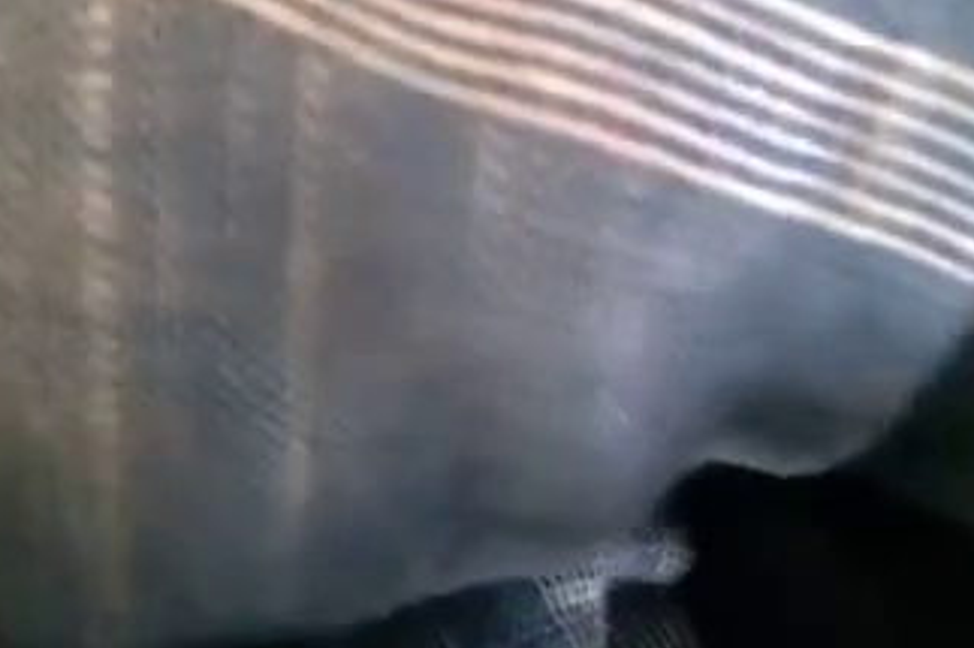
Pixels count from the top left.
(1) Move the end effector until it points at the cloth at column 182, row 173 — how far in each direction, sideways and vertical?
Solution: left 2.6 centimeters, up 4.0 centimeters
